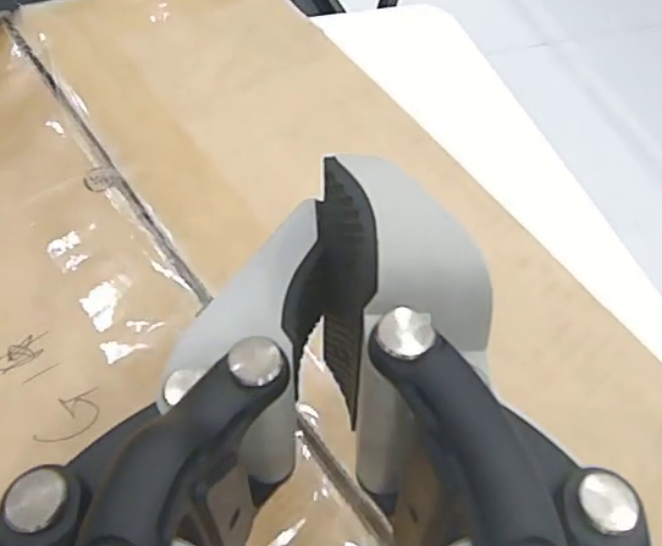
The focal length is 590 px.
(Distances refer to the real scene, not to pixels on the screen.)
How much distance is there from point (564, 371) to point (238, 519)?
6.09 inches

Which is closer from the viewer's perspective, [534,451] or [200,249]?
[534,451]

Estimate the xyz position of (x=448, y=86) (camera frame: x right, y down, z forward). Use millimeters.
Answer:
(99, -151, 491)

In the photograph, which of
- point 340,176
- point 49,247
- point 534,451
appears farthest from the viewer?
point 49,247

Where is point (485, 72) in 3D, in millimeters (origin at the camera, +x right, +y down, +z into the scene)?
(135, -168, 503)

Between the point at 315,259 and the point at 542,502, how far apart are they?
5.5 centimetres

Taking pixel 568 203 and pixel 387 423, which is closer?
pixel 387 423

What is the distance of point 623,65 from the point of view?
1552 mm

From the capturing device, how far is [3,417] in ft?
0.571

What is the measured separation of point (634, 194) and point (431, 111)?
104.8cm

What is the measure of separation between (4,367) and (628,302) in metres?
0.386

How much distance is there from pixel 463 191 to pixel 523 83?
1.340 m

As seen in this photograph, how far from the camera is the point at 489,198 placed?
0.778ft

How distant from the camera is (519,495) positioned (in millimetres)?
69

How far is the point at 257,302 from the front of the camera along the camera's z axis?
0.328 feet

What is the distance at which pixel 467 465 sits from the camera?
0.236 ft

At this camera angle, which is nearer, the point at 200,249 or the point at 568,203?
the point at 200,249

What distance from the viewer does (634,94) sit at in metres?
1.499

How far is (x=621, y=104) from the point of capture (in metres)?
1.468

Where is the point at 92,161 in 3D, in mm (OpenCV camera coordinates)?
(-87, -37, 214)

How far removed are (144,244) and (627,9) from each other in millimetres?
1945

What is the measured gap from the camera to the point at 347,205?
106 millimetres

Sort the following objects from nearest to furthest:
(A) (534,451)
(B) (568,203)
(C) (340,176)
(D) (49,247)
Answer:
(A) (534,451)
(C) (340,176)
(D) (49,247)
(B) (568,203)
